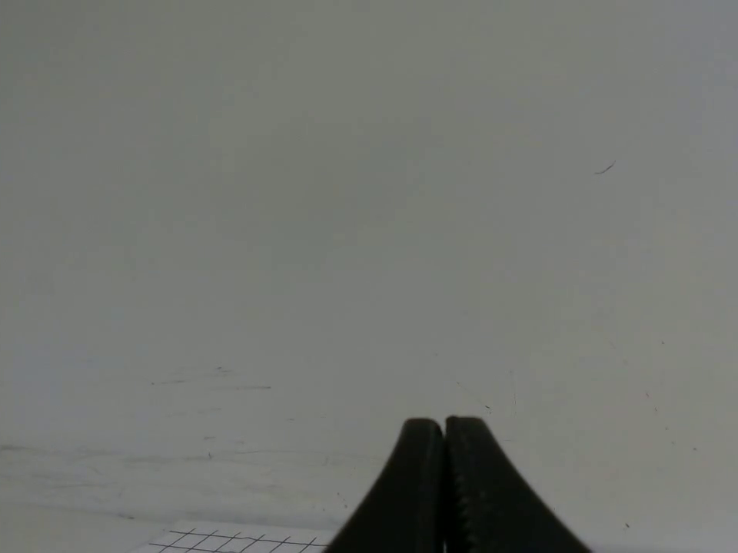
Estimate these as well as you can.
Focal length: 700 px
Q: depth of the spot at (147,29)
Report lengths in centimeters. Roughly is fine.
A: Approx. 93 centimeters
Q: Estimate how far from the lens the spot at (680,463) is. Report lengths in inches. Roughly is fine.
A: Approx. 29 inches
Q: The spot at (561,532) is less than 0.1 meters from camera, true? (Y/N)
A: Y
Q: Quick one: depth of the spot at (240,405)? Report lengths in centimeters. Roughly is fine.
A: Approx. 102 centimeters
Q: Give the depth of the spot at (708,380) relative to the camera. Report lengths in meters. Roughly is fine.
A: Approx. 0.71 meters
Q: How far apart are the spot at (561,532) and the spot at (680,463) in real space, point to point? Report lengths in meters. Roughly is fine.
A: Approx. 0.76 meters
